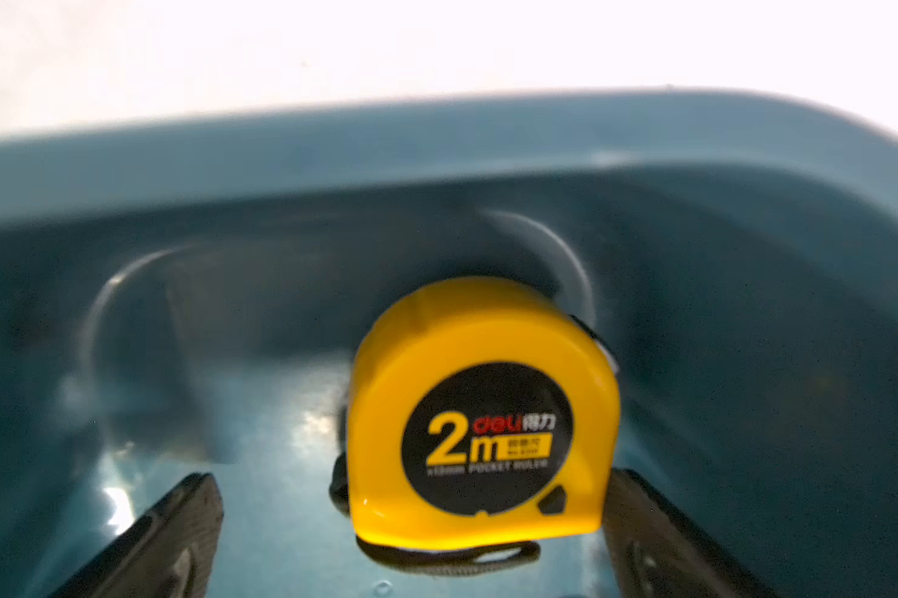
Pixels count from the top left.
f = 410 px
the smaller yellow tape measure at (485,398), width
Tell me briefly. The real-world width of the smaller yellow tape measure at (485,398) is close to 55 mm.
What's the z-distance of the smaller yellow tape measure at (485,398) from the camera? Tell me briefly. The distance between the lens and the smaller yellow tape measure at (485,398) is 80 mm.
